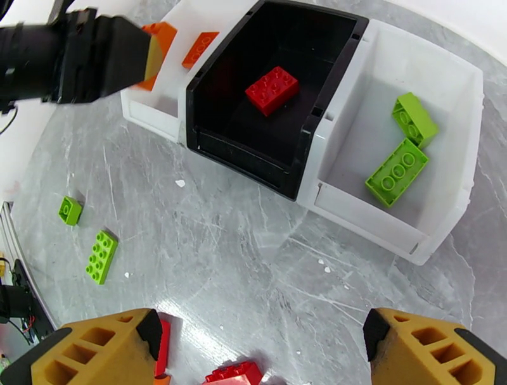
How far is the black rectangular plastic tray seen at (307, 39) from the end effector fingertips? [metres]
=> around 0.281 m
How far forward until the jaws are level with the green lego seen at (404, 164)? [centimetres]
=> around 14.6 cm
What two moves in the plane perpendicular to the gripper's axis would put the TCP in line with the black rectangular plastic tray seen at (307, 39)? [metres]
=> 0.050 m right; 0.119 m up
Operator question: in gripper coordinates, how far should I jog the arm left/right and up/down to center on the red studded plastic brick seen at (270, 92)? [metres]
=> 0.008 m right; 0.057 m up
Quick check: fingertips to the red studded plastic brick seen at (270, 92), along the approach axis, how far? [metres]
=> around 0.219 m
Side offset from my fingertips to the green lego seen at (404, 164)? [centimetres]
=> 12.9 cm right
